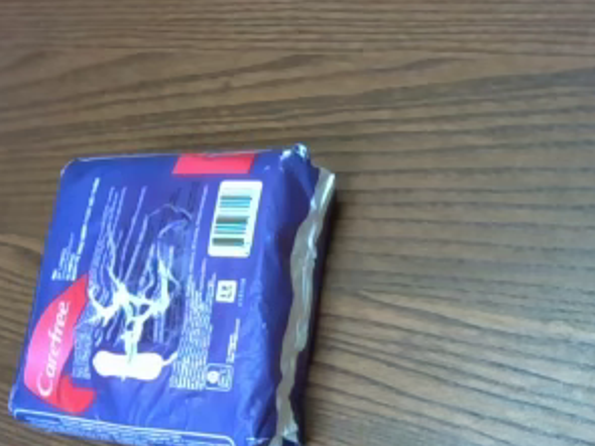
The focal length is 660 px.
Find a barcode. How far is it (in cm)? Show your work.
Position in the image: (239, 192)
Edges: (227, 256), (241, 182)
Size in pixels = √((241 − 227)² + (256 − 182)²) = 75 px
Actual size ≈ 3.2 cm
Distance = focal length × actual size / size in pixels = 660 × 3.2 / 75 = 28.2 cm
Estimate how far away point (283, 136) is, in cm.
33.6
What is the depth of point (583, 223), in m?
0.278
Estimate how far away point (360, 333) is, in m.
0.299
